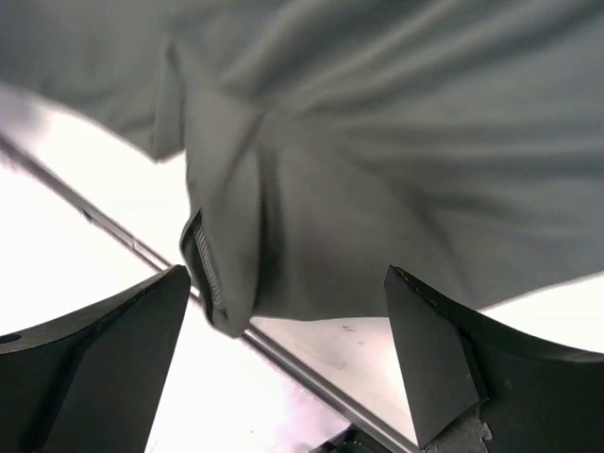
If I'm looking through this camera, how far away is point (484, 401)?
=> 70 mm
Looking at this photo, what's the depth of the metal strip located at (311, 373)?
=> 244 mm
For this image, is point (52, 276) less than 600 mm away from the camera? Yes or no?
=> yes
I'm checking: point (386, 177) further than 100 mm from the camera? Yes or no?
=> yes
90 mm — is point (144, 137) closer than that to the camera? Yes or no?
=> no
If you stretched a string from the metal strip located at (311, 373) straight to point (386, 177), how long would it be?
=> 141 mm
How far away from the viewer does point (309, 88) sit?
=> 170 mm
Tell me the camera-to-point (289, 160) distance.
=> 188 mm
